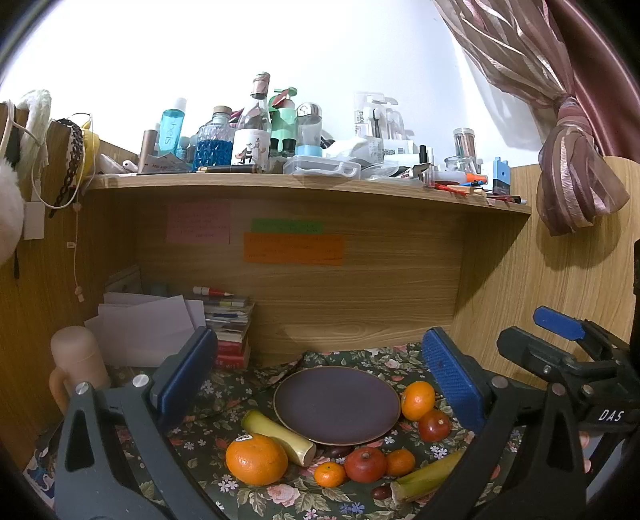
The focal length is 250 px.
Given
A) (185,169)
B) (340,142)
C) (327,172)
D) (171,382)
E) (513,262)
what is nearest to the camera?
(171,382)

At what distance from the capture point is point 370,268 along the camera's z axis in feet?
1.726

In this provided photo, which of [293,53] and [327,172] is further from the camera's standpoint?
[293,53]

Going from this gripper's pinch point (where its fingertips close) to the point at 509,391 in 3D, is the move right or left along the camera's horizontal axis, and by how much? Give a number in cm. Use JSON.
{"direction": "right", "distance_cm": 6.0}

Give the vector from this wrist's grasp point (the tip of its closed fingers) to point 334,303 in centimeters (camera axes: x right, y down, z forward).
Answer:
(3.0, 6.3, 39.6)

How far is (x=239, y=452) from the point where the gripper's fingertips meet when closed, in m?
0.192

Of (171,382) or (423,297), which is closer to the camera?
(171,382)

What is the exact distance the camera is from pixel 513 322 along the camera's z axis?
366 millimetres

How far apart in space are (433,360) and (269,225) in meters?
0.432

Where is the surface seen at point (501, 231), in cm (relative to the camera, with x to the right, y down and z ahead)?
(38.0, -5.7, 41.3)

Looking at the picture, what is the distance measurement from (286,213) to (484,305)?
18.99 inches

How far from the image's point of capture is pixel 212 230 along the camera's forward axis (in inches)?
18.27

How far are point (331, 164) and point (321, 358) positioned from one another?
1.286ft

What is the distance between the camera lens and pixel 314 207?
489 millimetres

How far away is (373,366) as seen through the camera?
0.470 m

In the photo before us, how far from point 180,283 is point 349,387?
401mm

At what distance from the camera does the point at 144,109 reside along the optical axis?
394 millimetres

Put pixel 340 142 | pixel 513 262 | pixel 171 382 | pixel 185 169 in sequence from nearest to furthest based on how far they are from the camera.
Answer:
pixel 171 382, pixel 185 169, pixel 340 142, pixel 513 262

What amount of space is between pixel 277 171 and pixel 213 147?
100 mm

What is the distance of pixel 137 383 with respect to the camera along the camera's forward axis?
0.182 ft

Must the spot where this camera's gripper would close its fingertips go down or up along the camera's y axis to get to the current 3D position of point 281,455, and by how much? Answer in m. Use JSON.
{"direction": "down", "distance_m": 0.176}

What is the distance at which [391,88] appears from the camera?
1.570ft

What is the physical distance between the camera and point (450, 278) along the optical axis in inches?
22.01

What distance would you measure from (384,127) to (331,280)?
34.2cm

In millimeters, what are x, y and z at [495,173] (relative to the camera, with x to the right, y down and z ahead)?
(342, -167, 371)

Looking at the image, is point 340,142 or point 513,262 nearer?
point 340,142

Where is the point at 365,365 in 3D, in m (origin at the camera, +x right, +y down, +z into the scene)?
(0.097, 0.229, 0.486)
